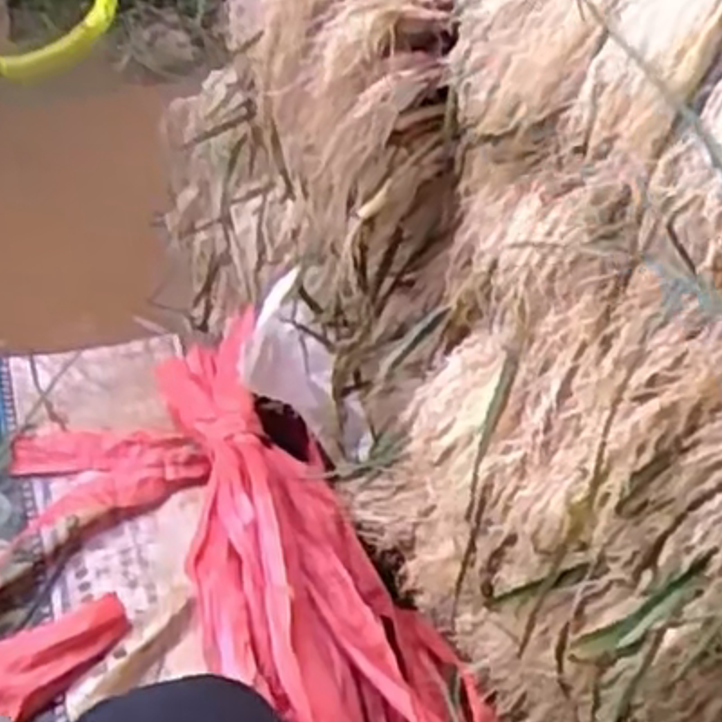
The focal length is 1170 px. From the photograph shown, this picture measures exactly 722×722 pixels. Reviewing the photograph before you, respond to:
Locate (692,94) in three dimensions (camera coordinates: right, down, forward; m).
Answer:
(0.160, -0.129, 0.577)

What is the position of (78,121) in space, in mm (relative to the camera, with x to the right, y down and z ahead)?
(-383, -325, 1569)

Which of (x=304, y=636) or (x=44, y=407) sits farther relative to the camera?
(x=44, y=407)

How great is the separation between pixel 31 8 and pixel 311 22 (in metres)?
1.308

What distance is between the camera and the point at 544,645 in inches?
28.96

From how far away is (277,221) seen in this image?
107.7cm

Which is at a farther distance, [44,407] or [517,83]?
[44,407]

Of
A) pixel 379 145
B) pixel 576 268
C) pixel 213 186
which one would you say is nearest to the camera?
pixel 576 268

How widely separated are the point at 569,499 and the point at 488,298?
151mm

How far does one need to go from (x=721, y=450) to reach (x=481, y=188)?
0.249 metres

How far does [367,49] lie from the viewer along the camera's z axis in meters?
0.780

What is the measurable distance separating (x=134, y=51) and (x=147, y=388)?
28.90 inches

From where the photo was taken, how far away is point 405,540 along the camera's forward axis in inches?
37.87

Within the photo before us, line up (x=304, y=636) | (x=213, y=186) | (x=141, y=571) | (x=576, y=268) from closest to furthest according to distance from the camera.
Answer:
(x=576, y=268), (x=304, y=636), (x=141, y=571), (x=213, y=186)

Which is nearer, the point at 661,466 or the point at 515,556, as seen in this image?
the point at 661,466

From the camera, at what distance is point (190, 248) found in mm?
1444

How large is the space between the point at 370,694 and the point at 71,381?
1.806ft

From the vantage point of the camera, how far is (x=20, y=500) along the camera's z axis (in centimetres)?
115.4

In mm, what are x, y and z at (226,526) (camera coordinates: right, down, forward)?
(-114, 139, 989)

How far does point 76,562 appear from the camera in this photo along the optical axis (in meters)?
1.078

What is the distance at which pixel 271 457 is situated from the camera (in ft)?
3.507

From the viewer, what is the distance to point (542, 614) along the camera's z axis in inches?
28.55

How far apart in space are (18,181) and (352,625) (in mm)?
930
